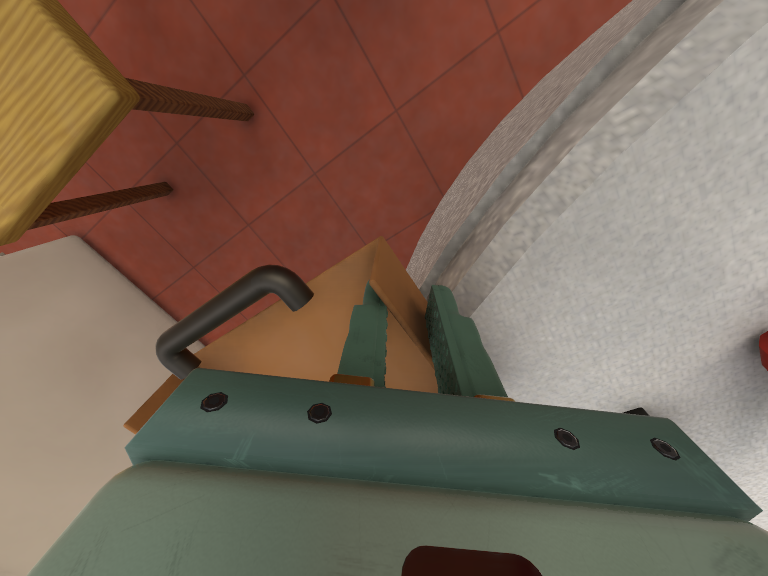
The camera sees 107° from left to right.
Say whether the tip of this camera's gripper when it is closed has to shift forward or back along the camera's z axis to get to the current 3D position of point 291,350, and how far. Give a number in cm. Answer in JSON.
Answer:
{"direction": "forward", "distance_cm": 5.5}

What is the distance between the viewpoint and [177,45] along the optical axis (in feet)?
2.487

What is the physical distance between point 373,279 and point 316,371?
13.0 cm

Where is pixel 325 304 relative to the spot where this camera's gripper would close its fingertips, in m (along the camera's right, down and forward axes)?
(-0.051, 0.005, 0.035)

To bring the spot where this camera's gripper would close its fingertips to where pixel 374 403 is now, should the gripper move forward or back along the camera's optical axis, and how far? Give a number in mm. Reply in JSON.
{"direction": "back", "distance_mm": 92}

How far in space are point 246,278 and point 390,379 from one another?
0.425 feet

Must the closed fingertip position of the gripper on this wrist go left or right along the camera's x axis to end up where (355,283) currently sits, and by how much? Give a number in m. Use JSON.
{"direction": "left", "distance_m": 0.030}

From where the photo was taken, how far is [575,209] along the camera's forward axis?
159 millimetres

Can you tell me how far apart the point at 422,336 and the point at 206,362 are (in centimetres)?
17.8

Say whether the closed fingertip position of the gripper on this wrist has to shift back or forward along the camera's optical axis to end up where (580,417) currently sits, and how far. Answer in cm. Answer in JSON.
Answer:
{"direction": "back", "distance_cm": 8.9}

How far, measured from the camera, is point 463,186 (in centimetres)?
31.2

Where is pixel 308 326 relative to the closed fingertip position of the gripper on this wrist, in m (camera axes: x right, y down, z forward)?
(-0.064, 0.021, 0.044)

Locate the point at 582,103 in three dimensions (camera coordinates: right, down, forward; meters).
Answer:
(0.125, -0.117, 0.180)

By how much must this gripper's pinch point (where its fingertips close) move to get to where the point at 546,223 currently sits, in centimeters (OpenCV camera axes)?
(8.2, -4.3, 1.3)

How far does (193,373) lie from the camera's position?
62 mm

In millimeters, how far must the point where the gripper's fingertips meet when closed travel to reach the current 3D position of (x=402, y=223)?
828

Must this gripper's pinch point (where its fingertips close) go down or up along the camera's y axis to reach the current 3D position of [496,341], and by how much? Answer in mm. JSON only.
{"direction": "down", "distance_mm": 33}

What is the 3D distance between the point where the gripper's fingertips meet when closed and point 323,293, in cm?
6.0

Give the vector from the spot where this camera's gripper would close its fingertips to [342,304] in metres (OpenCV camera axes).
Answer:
(-0.039, 0.005, 0.035)

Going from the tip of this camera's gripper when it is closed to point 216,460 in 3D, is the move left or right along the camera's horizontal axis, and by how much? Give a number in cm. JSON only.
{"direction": "left", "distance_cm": 4.0}
